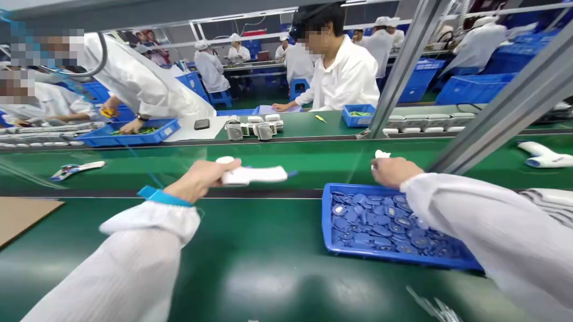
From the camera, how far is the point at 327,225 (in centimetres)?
30.0

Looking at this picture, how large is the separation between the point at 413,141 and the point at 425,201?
0.614 m

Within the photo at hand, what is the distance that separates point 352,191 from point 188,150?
3.597ft

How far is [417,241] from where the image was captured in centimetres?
29.6

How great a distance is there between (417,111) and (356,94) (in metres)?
0.650

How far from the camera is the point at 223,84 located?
3.249 meters

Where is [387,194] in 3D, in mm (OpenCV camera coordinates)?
(219, 99, 375)

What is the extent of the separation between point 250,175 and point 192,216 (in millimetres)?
147

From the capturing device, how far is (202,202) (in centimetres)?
41.9

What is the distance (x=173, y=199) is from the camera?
0.765ft

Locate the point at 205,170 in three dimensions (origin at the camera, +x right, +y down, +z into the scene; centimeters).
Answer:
(-14.0, 2.4, 28.5)

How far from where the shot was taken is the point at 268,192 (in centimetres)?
61.3

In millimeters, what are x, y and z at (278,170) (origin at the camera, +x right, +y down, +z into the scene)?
(-19, 31, 377)

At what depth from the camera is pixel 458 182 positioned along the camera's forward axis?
21.1 centimetres

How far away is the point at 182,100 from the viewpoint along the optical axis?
0.988 m

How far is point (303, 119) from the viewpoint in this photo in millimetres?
1625
